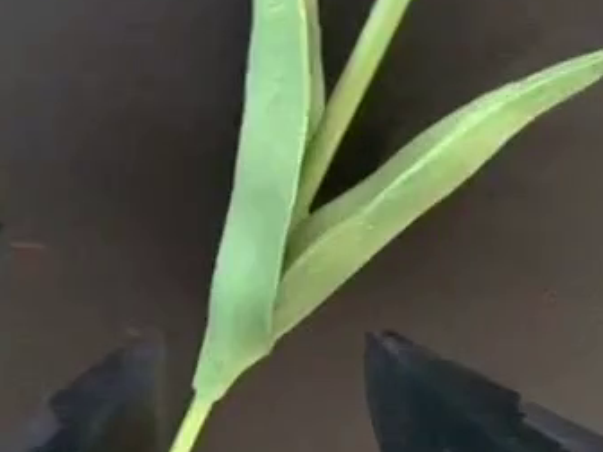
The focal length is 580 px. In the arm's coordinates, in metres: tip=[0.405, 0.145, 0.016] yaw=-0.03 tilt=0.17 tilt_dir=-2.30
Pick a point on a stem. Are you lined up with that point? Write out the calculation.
Stem: at (201, 404)
Going straight down, the gripper lands at: (279, 346)
Error right in the image ≈ -0.016 m
Error up in the image ≈ -0.023 m
Image right, in the arm's axes = (cos(yaw), sin(yaw)) = (cos(-0.03), sin(-0.03)) = (1.000, -0.030)
Image up, in the arm's axes = (-sin(yaw), cos(yaw)) = (0.030, 1.000)
Move = error right · image right + error up · image up = -0.016 · (1.000, -0.030) + (-0.023) · (0.030, 1.000) = (-0.017, -0.023) m
Goal = tip + move = (0.405, 0.145) + (-0.017, -0.023) = (0.388, 0.122) m
Length of the move = √((-0.017)² + (-0.023)²) = 0.029 m
Lined up (within 0.02 m)? 0.029 ≥ 0.02, so no
